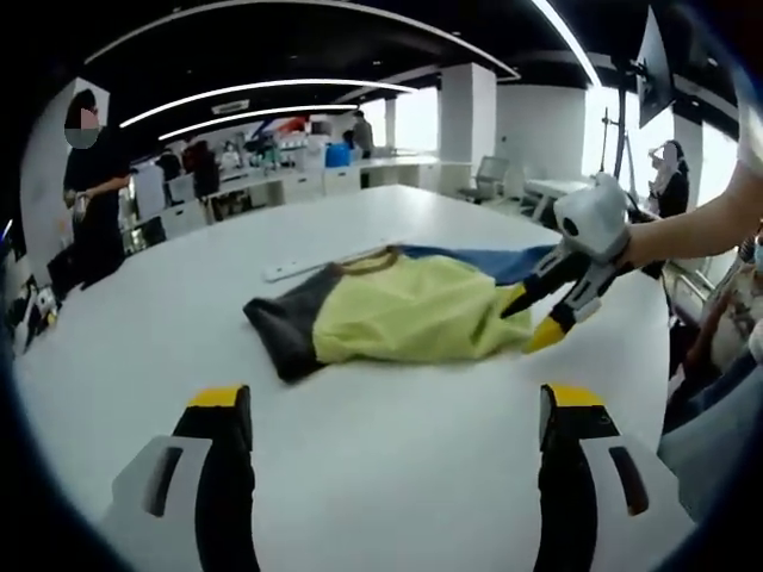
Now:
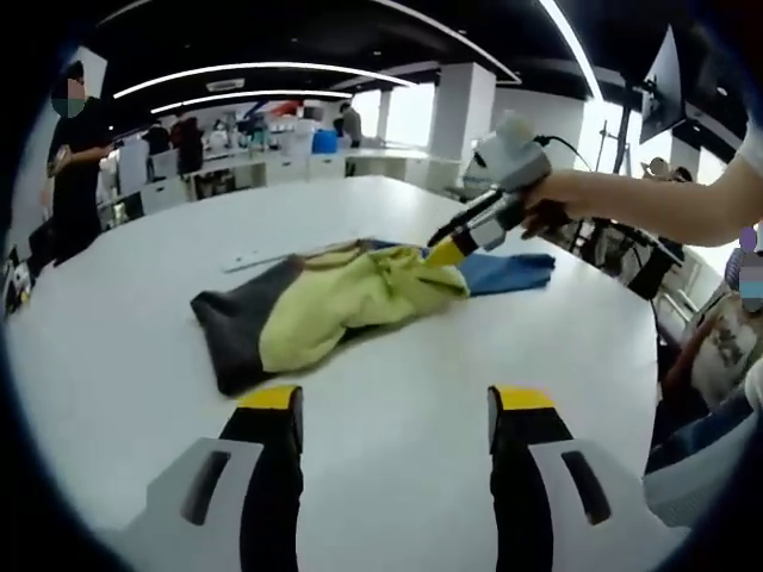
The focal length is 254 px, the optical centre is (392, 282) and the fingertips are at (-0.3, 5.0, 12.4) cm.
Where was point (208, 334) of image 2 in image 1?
[263, 334]
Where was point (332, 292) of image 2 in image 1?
[373, 293]
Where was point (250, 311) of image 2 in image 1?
[300, 313]
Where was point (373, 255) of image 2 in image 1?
[406, 259]
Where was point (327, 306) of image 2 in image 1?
[371, 306]
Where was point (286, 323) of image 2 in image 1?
[334, 321]
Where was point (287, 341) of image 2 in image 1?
[337, 337]
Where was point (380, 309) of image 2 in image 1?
[423, 307]
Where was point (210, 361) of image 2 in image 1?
[268, 357]
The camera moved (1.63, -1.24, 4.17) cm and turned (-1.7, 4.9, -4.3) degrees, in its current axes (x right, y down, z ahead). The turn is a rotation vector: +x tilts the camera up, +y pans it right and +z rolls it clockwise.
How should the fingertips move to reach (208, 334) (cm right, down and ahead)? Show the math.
Same point in image 1: (263, 334)
Lens distortion: too large to triangulate
Depth by eye ≈ 20.7 cm
Right of the camera ≈ -19.1 cm
Down from the camera ≈ 5.3 cm
Offset = (right, down, depth) - fingertips = (-19.1, 5.3, 20.7) - (-0.3, 5.0, 12.4) = (-18.8, 0.3, 8.3) cm
If I closed now, would that point be between the fingertips? no
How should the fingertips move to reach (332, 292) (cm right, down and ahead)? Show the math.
Same point in image 1: (373, 293)
Lens distortion: too large to triangulate
Depth by eye ≈ 30.1 cm
Right of the camera ≈ -7.3 cm
Down from the camera ≈ 1.2 cm
Offset = (right, down, depth) - fingertips = (-7.3, 1.2, 30.1) - (-0.3, 5.0, 12.4) = (-7.0, -3.8, 17.7) cm
If I closed now, would that point be between the fingertips? no
